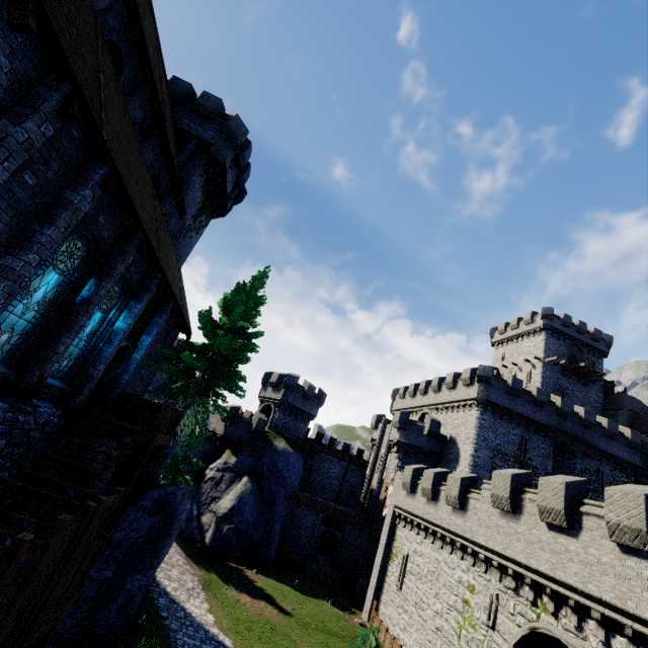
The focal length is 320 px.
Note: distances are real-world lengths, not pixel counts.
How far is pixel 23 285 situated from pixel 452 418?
122ft

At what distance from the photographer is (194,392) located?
1703 centimetres

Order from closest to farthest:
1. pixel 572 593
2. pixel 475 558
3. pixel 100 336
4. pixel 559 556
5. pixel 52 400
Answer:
pixel 52 400 → pixel 100 336 → pixel 572 593 → pixel 559 556 → pixel 475 558

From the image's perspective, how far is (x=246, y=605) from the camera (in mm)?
20406

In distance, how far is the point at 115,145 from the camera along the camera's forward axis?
332 inches

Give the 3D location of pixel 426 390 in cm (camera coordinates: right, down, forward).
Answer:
(1353, 873, 4266)

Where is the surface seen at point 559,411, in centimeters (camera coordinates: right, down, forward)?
(2425, 902, 3338)

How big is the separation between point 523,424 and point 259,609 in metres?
28.3

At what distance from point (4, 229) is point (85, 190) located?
72.2 inches

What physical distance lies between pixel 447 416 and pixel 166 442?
1229 inches

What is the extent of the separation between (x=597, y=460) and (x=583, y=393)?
12.2 meters

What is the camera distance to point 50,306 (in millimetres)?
8812

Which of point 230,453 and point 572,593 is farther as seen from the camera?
point 230,453

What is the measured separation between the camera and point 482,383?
32781mm

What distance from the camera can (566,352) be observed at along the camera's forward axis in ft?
145

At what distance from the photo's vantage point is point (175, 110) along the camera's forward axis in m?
21.7

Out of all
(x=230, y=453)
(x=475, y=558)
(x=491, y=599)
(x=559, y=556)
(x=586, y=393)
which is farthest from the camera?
(x=586, y=393)

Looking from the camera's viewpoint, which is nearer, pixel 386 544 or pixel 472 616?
pixel 472 616

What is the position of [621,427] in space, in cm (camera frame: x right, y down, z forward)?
(3276, 1144, 3572)

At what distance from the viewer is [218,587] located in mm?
20906

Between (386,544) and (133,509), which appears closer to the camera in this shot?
(133,509)

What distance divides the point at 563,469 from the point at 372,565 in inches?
847

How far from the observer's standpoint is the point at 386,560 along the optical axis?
2567 centimetres
